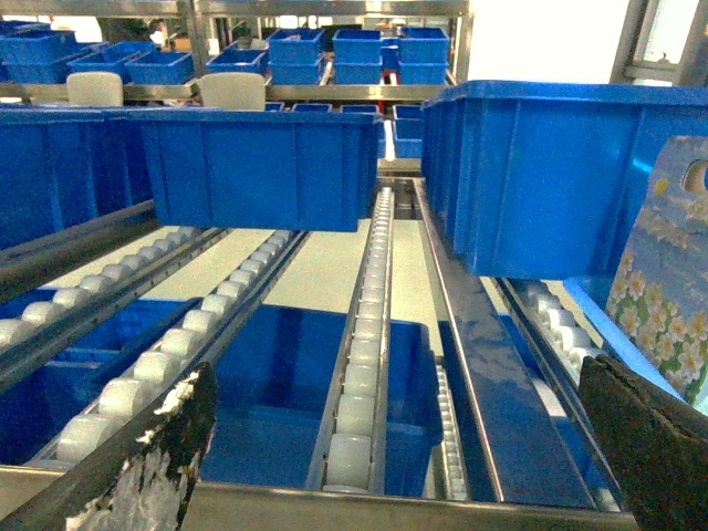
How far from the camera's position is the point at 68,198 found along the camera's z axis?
22.97 inches

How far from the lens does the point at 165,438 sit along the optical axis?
3.02 inches

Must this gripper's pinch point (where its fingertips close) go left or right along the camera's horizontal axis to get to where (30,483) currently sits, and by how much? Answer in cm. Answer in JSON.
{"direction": "left", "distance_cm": 15.2}

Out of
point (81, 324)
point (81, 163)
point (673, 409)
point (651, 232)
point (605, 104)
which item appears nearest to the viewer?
point (673, 409)

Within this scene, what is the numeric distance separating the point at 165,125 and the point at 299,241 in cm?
25.3

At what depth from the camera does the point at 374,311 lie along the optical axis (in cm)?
41.3

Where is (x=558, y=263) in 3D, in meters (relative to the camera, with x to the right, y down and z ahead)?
(0.180, -0.011, 0.413)

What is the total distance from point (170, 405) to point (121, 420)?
0.23 meters

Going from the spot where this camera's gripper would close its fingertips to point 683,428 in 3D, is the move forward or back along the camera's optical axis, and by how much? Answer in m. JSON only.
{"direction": "back", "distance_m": 0.026}

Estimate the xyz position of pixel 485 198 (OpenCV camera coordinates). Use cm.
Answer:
(10.7, -6.8, 39.4)

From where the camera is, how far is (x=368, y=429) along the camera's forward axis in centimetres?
26.6

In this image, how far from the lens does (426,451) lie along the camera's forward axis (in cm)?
58.6

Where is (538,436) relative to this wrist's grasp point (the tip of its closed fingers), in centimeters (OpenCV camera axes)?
(7.6, 5.6, 11.6)

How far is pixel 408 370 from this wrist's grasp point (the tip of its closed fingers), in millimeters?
790

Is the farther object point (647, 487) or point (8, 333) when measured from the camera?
point (8, 333)

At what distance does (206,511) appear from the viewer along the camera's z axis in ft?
0.61

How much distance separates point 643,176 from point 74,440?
46.2 cm

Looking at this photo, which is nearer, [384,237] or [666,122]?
[666,122]

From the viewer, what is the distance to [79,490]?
0.06 meters

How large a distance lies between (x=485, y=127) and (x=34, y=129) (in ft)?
1.68

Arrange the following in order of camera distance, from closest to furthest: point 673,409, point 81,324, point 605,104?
point 673,409 < point 605,104 < point 81,324

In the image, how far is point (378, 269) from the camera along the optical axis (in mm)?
528

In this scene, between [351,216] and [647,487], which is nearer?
[647,487]

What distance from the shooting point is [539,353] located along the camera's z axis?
1.282ft

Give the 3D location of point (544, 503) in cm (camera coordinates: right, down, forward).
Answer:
(7.4, 9.4, 18.2)

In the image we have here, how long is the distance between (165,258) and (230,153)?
0.573 feet

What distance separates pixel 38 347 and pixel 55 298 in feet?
0.21
